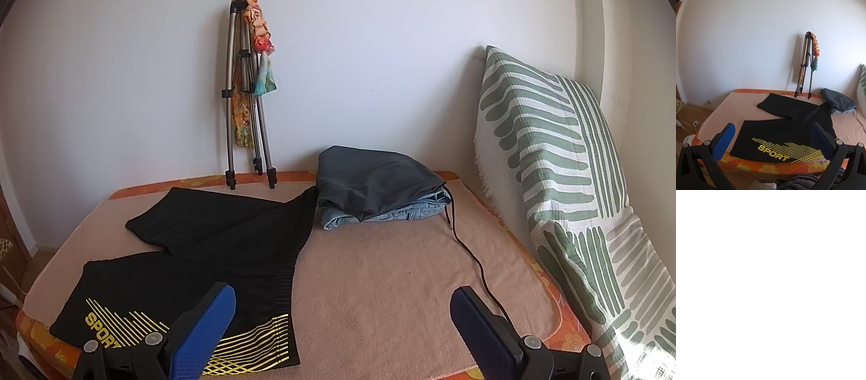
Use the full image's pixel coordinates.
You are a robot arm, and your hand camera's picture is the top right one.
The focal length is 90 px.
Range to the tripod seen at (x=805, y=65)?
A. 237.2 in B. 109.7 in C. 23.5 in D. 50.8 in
C. 23.5 in
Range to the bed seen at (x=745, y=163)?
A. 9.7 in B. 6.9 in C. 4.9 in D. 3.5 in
A. 9.7 in
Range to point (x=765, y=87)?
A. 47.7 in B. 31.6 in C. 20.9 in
B. 31.6 in
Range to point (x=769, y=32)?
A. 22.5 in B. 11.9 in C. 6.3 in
A. 22.5 in
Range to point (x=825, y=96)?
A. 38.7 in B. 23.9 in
B. 23.9 in
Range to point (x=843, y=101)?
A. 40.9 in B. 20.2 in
B. 20.2 in
